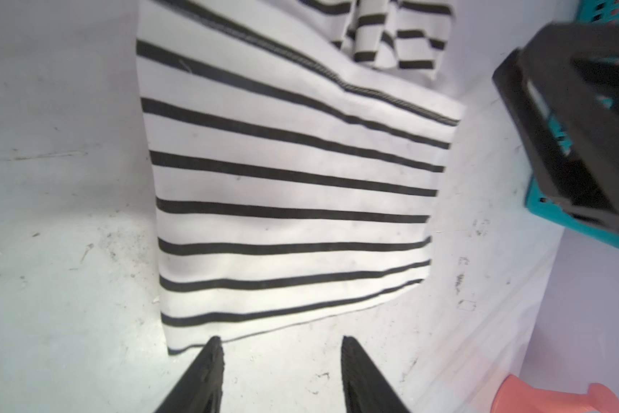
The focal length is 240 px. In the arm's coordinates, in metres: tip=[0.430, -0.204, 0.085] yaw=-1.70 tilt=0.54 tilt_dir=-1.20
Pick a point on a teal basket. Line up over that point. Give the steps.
Teal basket: at (543, 208)
Where the gripper would land: (240, 279)
Error right in the picture ~ 0.408 m
Error up in the picture ~ 0.004 m
Picture right, in the arm's axes = (cos(yaw), sin(yaw)) = (cos(-1.70), sin(-1.70)) = (-0.129, -0.992)
Picture up, in the arm's axes = (-sin(yaw), cos(yaw)) = (0.992, -0.129)
Move = error right * picture right + error up * picture up = 0.408 * (-0.129, -0.992) + 0.004 * (0.992, -0.129) = (-0.049, -0.405) m
Target = tip + move = (0.430, -0.204) + (-0.049, -0.405) = (0.381, -0.609) m
Distance to move = sqrt((-0.049)**2 + (-0.405)**2) = 0.408 m
Lined up to begin with (within 0.02 m)? 0.408 >= 0.02, so no
